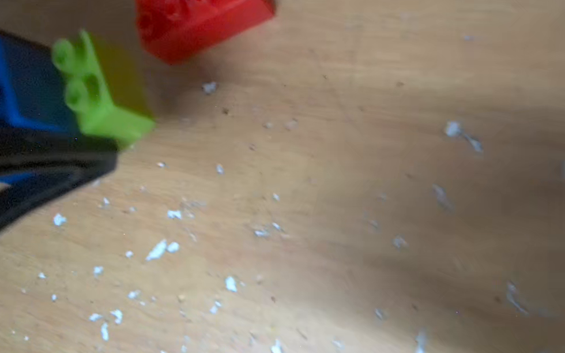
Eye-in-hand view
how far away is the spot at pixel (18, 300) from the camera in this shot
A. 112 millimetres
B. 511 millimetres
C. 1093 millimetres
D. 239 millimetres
D
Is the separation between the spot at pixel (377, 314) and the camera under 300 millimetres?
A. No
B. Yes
B
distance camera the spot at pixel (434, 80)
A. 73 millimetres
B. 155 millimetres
B
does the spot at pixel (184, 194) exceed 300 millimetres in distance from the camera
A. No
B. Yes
A
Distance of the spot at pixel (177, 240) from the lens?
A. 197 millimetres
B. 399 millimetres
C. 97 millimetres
A
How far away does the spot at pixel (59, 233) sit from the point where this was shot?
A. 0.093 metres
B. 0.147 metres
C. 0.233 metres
C
